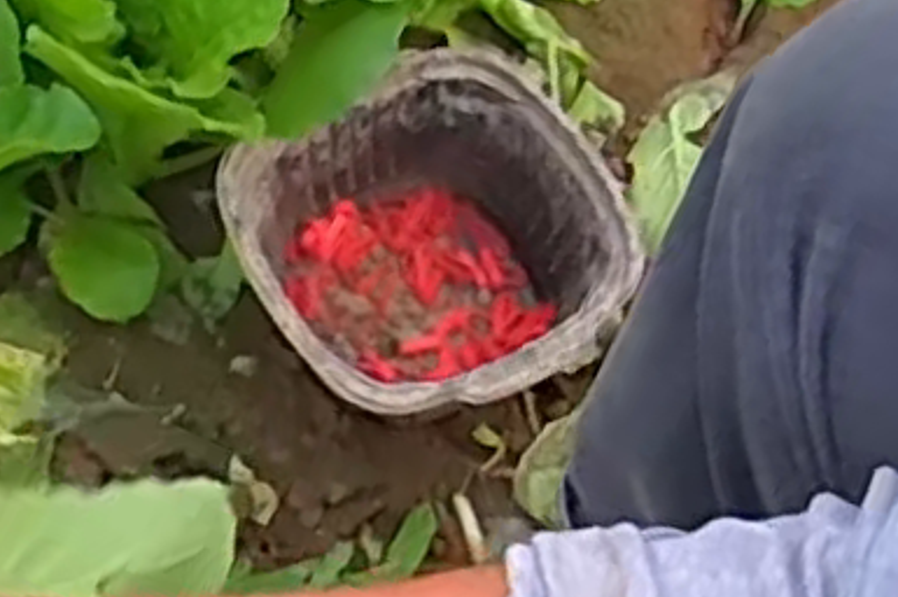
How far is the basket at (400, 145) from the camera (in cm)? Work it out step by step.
Opposite edges: (275, 326), (602, 155)
True size ≈ 19.8 cm
Size in pixels = √((602 - 275)² + (326 - 155)²) = 369 px
Focal length ≈ 1440 px
Distance = focal length × true size / size in pixels = 1440 × 19.8 / 369 = 77.3 cm
